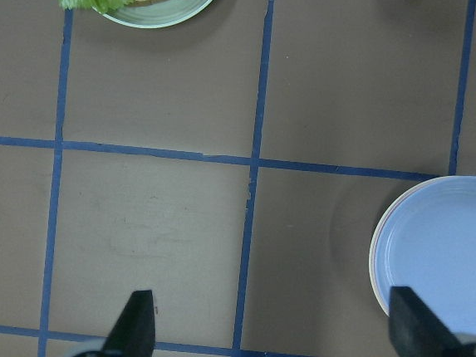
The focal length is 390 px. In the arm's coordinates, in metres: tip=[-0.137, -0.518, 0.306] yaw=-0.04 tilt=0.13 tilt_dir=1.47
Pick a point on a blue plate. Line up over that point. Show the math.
Blue plate: pixel (437, 242)
Going straight down, the gripper lands at: (249, 209)
Gap right in the image: about 0.228 m
Gap up in the image: about -0.045 m
Image right, in the arm's axes = (cos(yaw), sin(yaw)) = (cos(-0.04), sin(-0.04)) = (0.999, -0.040)
Image up, in the arm's axes = (-sin(yaw), cos(yaw)) = (0.040, 0.999)
Move = gap right * image right + gap up * image up = 0.228 * (0.999, -0.040) + (-0.045) * (0.040, 0.999) = (0.226, -0.054) m
Goal = tip + move = (-0.137, -0.518) + (0.226, -0.054) = (0.089, -0.572) m
Distance to move = sqrt(0.226^2 + (-0.054)^2) = 0.232 m
Lined up to begin with (within 0.02 m)? 0.232 >= 0.02, so no
